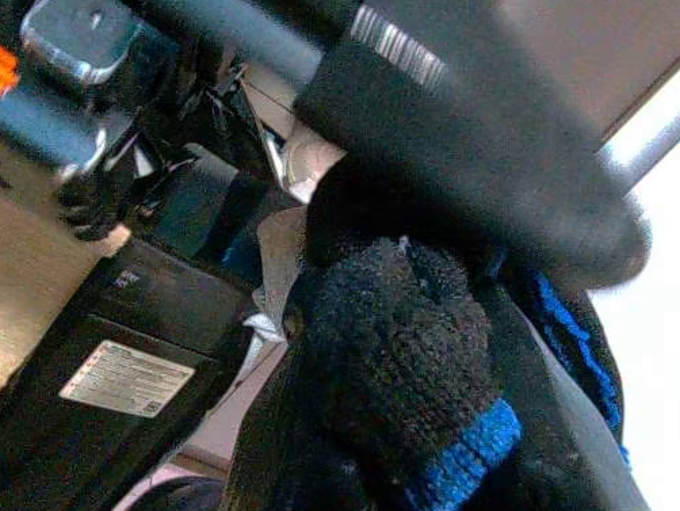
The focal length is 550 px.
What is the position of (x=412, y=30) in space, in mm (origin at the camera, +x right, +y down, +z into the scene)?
(8, -26, 61)

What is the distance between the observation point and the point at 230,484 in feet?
0.20

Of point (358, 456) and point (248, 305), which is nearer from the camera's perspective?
point (358, 456)

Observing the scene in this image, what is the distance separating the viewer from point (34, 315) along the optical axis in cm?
25.0

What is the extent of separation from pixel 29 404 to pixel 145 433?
0.221ft

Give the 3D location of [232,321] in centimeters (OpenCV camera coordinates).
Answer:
(-5.9, 3.6, 30.4)

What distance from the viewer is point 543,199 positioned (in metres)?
0.07

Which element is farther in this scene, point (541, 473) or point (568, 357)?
point (568, 357)

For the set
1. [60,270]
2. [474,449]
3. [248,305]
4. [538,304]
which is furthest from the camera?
[248,305]

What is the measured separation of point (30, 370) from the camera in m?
0.26

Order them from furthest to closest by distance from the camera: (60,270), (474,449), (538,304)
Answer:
(60,270), (538,304), (474,449)

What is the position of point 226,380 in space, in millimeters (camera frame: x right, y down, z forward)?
(-66, 73, 325)

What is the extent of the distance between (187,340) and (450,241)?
0.25m

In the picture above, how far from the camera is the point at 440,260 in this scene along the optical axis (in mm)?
67

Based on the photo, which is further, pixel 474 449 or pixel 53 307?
pixel 53 307

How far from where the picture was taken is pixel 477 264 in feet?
0.23

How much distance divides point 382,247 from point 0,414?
276mm

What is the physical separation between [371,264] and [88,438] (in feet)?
0.97

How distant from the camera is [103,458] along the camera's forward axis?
318 mm

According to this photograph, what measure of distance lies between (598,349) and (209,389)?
27.2cm

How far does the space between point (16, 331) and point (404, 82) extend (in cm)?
24.8

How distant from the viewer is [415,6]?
0.199 ft

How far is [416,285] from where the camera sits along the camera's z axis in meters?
0.06
